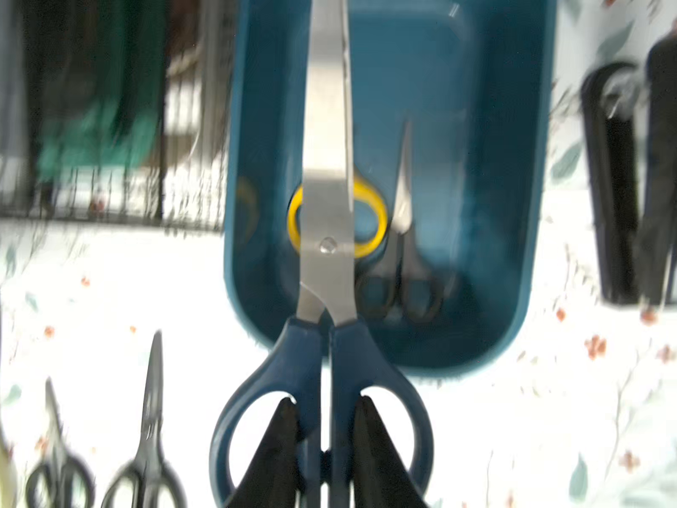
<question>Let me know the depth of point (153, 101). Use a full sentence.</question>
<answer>Measured from the camera, point (153, 101) is 12cm away.</answer>
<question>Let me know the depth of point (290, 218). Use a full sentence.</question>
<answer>Measured from the camera, point (290, 218) is 21cm away.</answer>
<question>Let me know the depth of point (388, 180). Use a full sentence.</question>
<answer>Measured from the camera, point (388, 180) is 21cm away.</answer>
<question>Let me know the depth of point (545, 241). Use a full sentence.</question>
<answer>Measured from the camera, point (545, 241) is 21cm away.</answer>
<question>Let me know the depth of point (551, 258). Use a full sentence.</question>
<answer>Measured from the camera, point (551, 258) is 21cm away.</answer>
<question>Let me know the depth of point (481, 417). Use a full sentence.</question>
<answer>Measured from the camera, point (481, 417) is 22cm away.</answer>
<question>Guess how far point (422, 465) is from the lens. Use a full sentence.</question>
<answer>Measured from the camera, point (422, 465) is 9cm away.</answer>
